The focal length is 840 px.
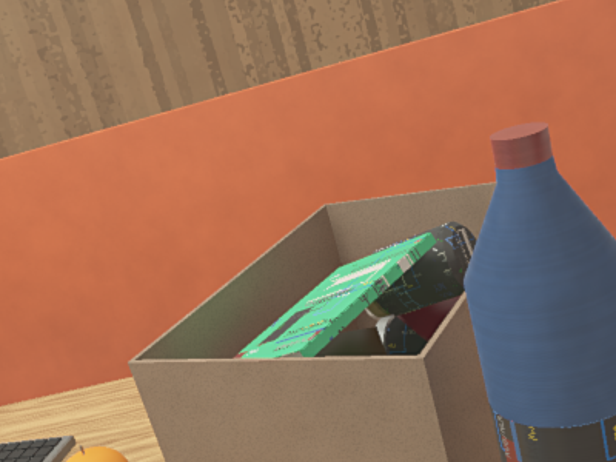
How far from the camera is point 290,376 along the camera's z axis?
1.988ft

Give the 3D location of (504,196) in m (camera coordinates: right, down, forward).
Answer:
(0.104, -0.018, 0.457)

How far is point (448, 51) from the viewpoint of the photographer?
1.156 m

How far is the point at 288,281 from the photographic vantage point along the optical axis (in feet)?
2.952

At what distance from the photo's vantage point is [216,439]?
66.7 cm

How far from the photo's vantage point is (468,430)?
61.0 centimetres

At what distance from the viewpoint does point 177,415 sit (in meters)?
0.676

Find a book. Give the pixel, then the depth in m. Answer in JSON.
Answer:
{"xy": [336, 302], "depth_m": 0.713}

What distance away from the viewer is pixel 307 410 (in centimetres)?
61.1

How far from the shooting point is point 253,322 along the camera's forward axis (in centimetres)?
83.5

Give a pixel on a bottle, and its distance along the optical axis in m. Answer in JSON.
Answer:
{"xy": [567, 399], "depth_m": 0.454}

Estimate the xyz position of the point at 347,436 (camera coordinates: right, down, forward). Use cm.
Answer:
(2.9, 14.9, 60.3)
